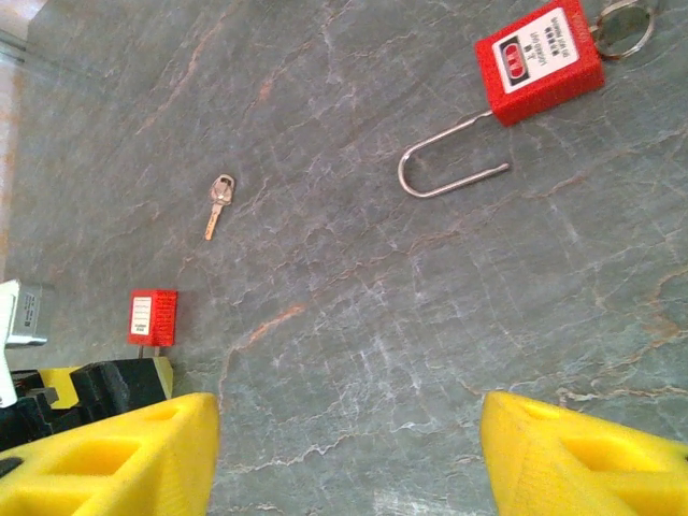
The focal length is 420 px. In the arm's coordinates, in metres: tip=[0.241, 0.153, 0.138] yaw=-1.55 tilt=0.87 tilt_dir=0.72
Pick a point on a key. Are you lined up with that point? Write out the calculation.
Key: pixel (223, 187)
Spot straight below the gripper: (513, 369)
Offset right in the image ≈ -0.207 m
Offset up in the image ≈ 0.125 m
Image right, in the arm's axes = (cos(yaw), sin(yaw)) = (cos(-1.55), sin(-1.55)) = (0.021, -1.000)
Image up, in the arm's axes = (-sin(yaw), cos(yaw)) = (1.000, 0.021)
Move = offset right × image right + offset up × image up = -0.207 × (0.021, -1.000) + 0.125 × (1.000, 0.021) = (0.121, 0.210) m
Target = tip + move = (0.241, 0.153) + (0.121, 0.210) = (0.362, 0.363) m
Length of the move = √(0.121² + 0.210²) = 0.242 m
Lined up (within 0.02 m)? 0.242 ≥ 0.02, so no
